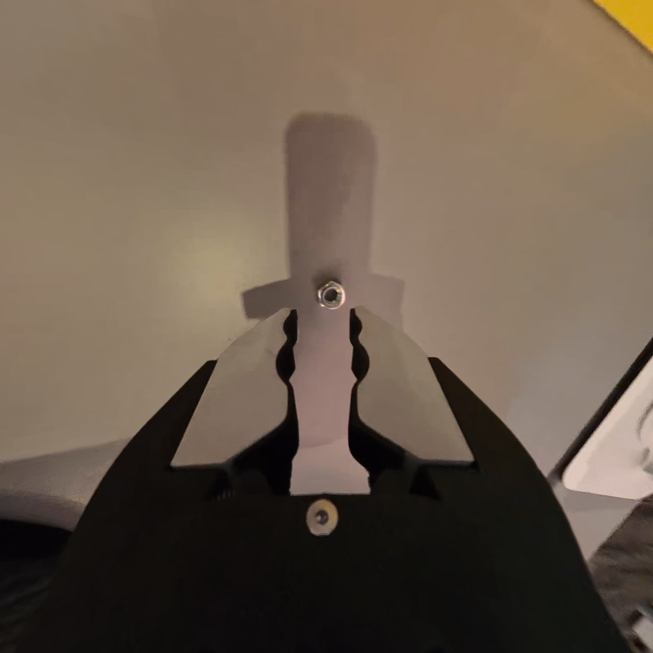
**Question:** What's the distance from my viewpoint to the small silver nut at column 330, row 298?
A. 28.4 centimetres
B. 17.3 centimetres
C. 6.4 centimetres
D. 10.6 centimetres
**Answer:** B

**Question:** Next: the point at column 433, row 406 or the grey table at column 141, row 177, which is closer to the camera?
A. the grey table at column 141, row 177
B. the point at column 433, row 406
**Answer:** B

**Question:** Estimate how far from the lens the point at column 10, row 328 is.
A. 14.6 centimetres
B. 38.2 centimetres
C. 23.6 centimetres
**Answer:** A

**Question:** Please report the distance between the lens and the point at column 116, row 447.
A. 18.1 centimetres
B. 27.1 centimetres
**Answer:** A

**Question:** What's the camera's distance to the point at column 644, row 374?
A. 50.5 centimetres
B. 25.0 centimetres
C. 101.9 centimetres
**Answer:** B

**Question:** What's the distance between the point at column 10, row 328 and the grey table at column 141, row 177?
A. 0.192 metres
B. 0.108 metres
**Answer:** B

